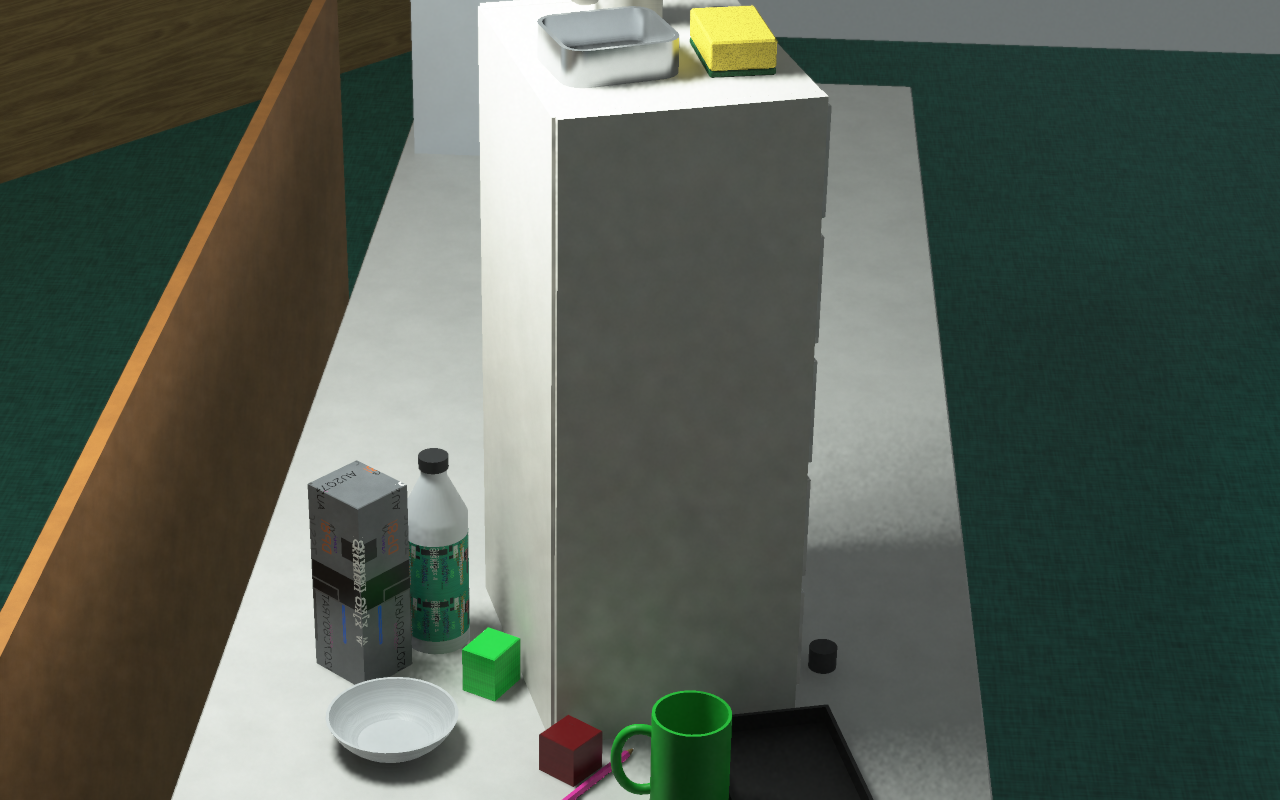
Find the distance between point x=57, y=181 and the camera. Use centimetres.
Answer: 597
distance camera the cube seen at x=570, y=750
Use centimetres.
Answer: 237
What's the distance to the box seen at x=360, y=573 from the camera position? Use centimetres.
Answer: 245
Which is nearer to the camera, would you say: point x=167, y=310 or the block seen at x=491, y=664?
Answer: block seen at x=491, y=664
